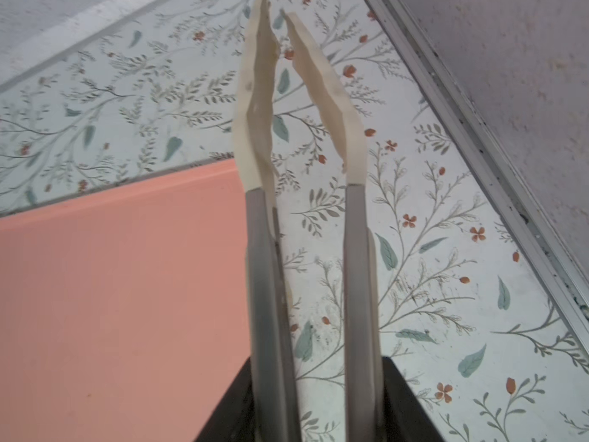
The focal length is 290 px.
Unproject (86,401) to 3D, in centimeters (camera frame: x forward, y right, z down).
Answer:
(30.6, -20.1, 16.5)

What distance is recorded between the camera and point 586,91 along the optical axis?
0.194 metres

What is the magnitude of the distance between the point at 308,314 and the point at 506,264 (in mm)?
185

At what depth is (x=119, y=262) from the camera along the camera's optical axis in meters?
0.327

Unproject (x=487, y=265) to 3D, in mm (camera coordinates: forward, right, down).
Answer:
(245, 176, 38)

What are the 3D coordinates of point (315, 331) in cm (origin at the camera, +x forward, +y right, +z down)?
(27.1, 2.2, 9.7)

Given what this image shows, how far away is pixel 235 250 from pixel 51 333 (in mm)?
213

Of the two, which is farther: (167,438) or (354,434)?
(167,438)

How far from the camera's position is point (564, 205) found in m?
0.254

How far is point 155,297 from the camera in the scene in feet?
1.018

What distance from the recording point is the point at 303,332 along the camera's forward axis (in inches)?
10.76

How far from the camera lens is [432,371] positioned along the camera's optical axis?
24.2 centimetres

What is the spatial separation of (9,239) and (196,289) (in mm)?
245

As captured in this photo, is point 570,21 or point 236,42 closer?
point 570,21

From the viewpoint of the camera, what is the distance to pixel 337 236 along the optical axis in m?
0.283

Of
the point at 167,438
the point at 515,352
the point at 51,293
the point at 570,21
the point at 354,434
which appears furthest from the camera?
the point at 51,293

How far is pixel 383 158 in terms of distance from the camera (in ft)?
0.939

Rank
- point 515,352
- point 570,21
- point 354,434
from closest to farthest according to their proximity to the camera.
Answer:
point 354,434, point 570,21, point 515,352

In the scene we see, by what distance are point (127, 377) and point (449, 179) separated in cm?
36.4

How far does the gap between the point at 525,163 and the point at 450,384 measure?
221mm

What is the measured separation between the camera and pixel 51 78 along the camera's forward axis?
0.412m

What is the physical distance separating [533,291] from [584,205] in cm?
8.8
